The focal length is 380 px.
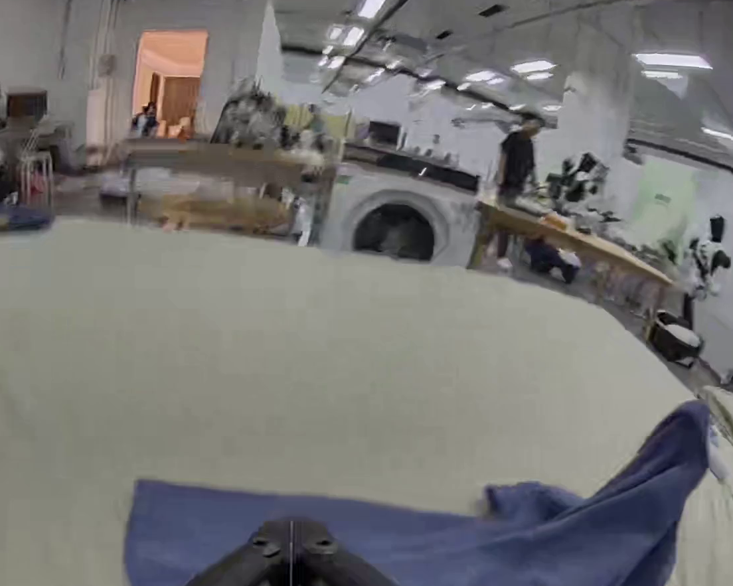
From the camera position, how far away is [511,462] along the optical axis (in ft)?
1.33

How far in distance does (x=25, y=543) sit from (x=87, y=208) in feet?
12.39

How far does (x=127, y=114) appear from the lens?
193.49 inches

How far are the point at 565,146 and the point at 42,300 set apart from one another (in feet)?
24.50

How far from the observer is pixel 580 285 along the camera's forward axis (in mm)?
4457

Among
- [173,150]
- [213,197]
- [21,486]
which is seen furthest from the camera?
[213,197]

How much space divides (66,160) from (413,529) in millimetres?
6014

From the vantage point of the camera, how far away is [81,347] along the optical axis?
0.36 metres

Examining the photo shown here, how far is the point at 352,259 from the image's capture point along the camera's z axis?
93.0cm

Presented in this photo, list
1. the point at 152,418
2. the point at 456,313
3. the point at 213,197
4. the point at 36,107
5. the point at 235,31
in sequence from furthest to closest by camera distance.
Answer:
the point at 235,31
the point at 36,107
the point at 213,197
the point at 456,313
the point at 152,418

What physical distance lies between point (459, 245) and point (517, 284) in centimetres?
51.1

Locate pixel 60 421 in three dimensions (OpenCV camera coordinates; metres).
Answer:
(-0.280, 0.113, 0.255)

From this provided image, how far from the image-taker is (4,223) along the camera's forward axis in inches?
22.38

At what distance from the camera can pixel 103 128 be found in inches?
184.71

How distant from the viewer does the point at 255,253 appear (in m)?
0.81

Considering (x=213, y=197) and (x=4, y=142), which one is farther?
(x=4, y=142)

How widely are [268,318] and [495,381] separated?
36.3 centimetres

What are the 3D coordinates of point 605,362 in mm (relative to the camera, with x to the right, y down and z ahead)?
(572, 136, 789)

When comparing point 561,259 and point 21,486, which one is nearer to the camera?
point 21,486

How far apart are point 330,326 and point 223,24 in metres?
6.38

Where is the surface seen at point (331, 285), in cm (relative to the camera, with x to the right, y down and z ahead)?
(-6.7, -1.6, 73.7)

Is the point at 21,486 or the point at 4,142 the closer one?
the point at 21,486

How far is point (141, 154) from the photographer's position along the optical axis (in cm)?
130.4
